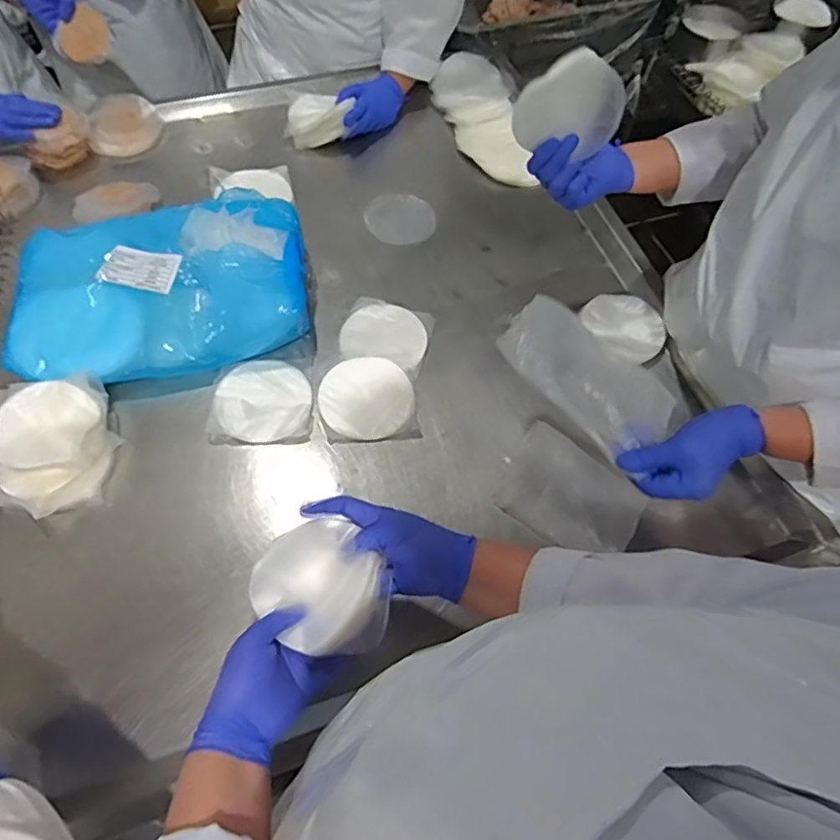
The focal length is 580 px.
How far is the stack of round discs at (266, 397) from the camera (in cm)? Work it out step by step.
Opposite edges: (211, 402), (312, 402)
Real size ≈ 13.5 cm
Apparent size = 312 - 211 = 101 px
Distance from the camera = focal length · real size / apparent size = 580 · 13.5 / 101 = 77.5 cm
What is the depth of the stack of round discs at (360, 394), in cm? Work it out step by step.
Opposite edges: (316, 399), (415, 399)
Real size ≈ 13.5 cm
Apparent size = 415 - 316 = 99 px
Distance from the camera = focal length · real size / apparent size = 580 · 13.5 / 99 = 79.1 cm
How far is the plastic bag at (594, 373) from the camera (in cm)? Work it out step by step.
Opposite edges: (524, 306), (663, 439)
Real size ≈ 21.7 cm
Apparent size = √((663 - 524)² + (439 - 306)²) = 192 px
Distance from the camera = focal length · real size / apparent size = 580 · 21.7 / 192 = 65.6 cm
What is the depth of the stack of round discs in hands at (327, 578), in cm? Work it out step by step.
Opposite edges: (248, 587), (388, 587)
Real size ≈ 12.7 cm
Apparent size = 388 - 248 = 140 px
Distance from the camera = focal length · real size / apparent size = 580 · 12.7 / 140 = 52.6 cm
